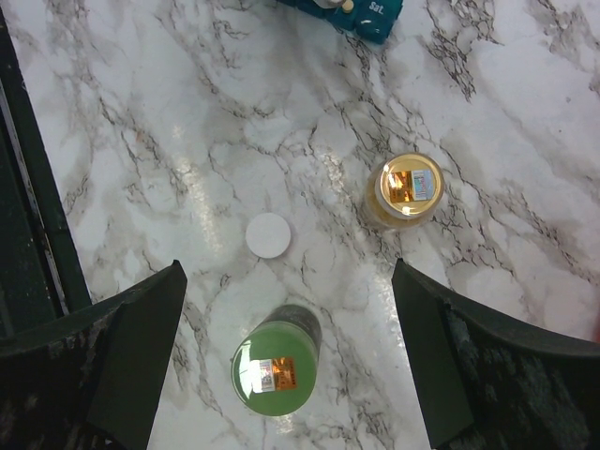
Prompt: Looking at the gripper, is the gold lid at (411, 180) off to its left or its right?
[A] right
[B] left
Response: A

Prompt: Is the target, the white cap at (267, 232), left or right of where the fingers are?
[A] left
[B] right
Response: A

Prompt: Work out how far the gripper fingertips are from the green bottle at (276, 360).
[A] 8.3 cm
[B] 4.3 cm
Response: A

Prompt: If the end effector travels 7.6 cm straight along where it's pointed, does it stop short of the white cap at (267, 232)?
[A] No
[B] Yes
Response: B

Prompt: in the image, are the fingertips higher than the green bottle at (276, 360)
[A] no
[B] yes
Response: B

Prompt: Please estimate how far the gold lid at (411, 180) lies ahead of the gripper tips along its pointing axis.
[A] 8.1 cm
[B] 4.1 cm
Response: A

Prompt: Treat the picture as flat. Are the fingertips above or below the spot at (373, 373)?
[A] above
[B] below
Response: A

